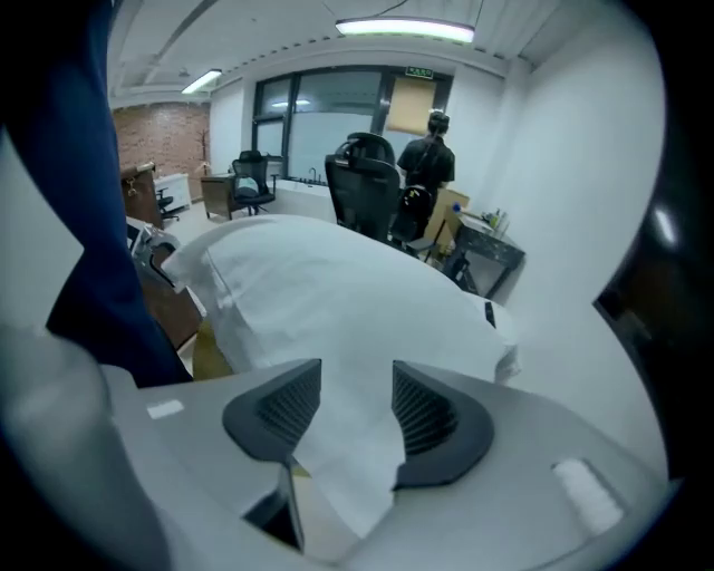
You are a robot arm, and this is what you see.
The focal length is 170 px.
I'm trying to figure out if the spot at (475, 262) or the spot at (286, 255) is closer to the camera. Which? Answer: spot at (286, 255)
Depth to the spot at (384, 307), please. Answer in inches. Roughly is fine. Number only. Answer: 8
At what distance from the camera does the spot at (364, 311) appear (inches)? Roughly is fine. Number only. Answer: 8
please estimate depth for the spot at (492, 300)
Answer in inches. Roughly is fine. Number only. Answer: 44
